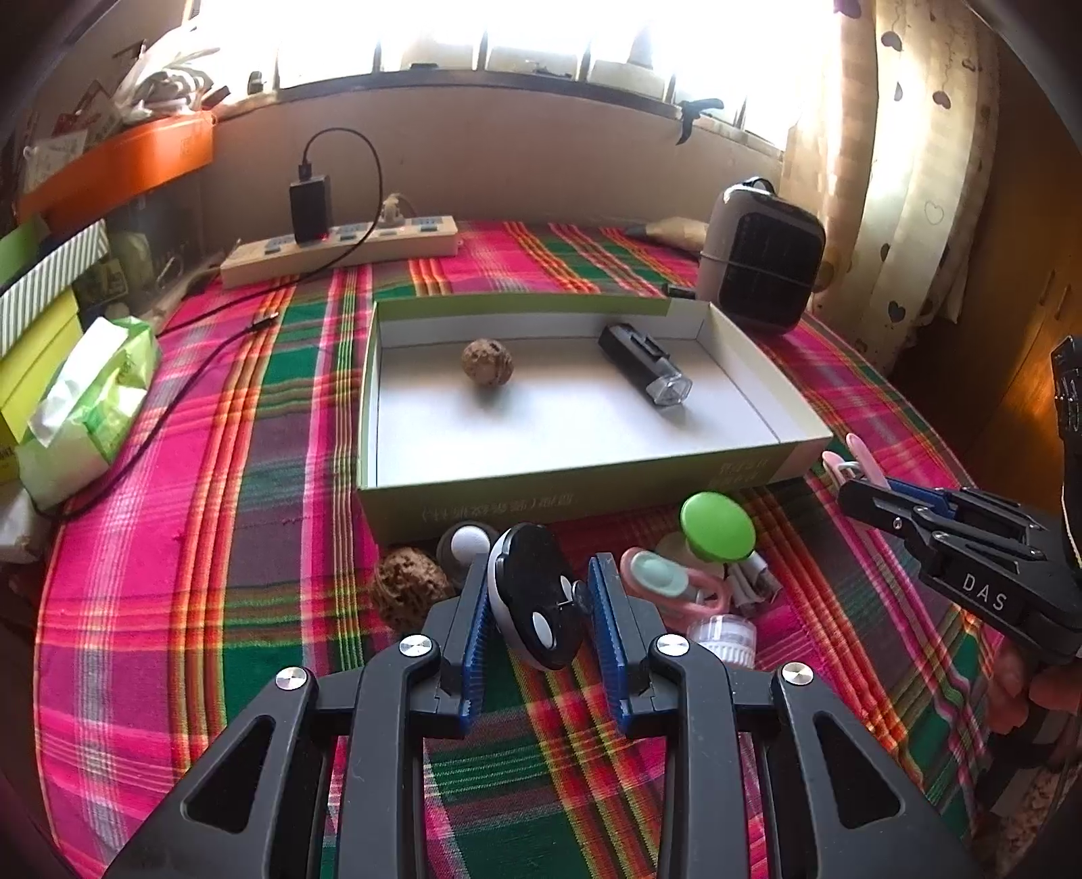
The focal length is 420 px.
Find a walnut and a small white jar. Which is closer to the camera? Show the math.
Walnut: pixel (486, 361), depth ≈ 21.0 cm
Small white jar: pixel (724, 635), depth ≈ 12.1 cm
Compare the depths: 12.1 < 21.0
Closer: small white jar
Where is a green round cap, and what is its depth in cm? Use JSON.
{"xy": [716, 527], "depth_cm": 14.6}
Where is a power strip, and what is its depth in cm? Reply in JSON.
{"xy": [339, 250], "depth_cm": 32.8}
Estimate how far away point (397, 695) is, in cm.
6.3
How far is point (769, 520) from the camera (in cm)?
19.2
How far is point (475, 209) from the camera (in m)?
0.488
